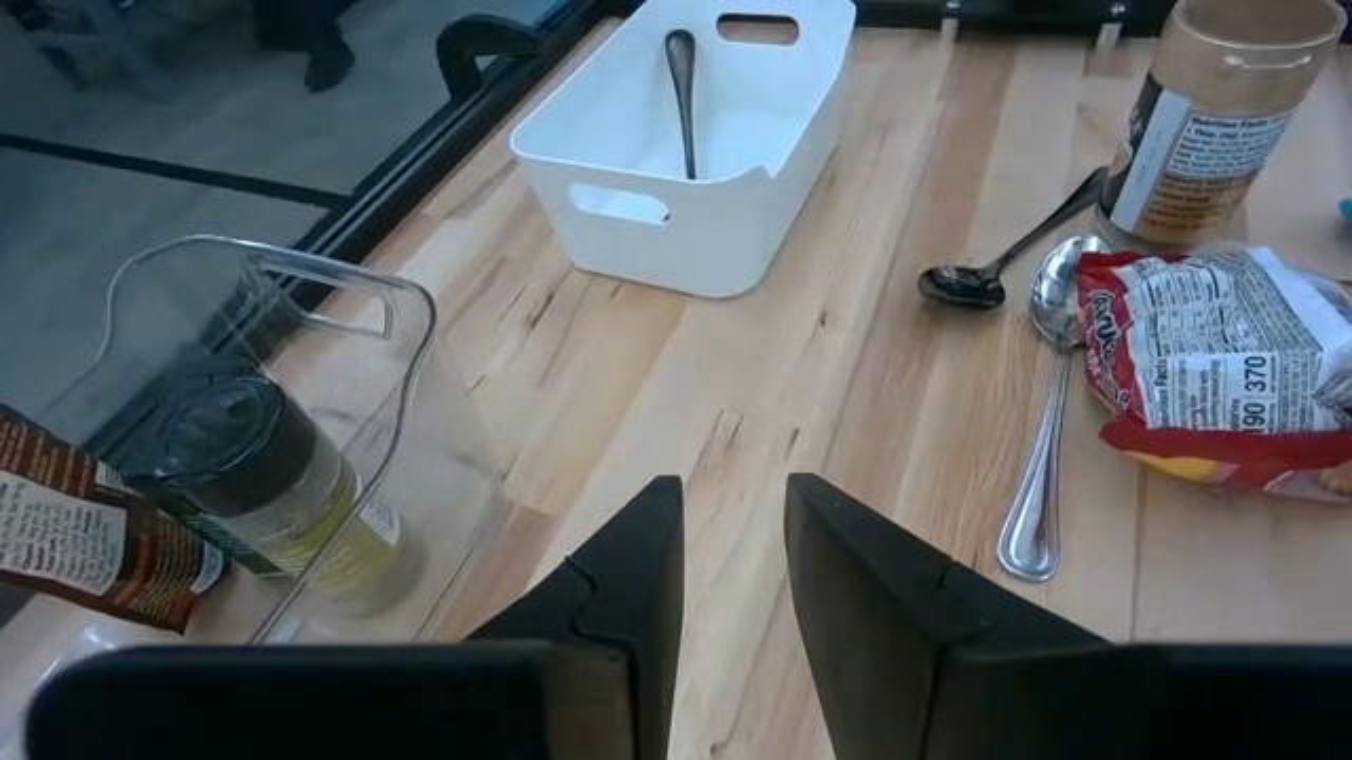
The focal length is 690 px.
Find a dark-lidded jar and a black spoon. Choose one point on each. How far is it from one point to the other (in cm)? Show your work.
Dark-lidded jar: pixel (250, 461), depth ≈ 21.2 cm
Black spoon: pixel (964, 286), depth ≈ 33.7 cm
Offset across the image ≈ 28.5 cm
Depth offset = 33.7 − 21.2 = 12.5 cm
Distance = √(offset across the image² + depth offset²) = √(28.5² + 12.5²) = 31.1 cm
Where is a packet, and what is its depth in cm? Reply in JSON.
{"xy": [1217, 328], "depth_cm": 26.0}
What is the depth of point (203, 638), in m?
0.290
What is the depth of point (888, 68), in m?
0.507
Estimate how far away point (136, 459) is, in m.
0.227
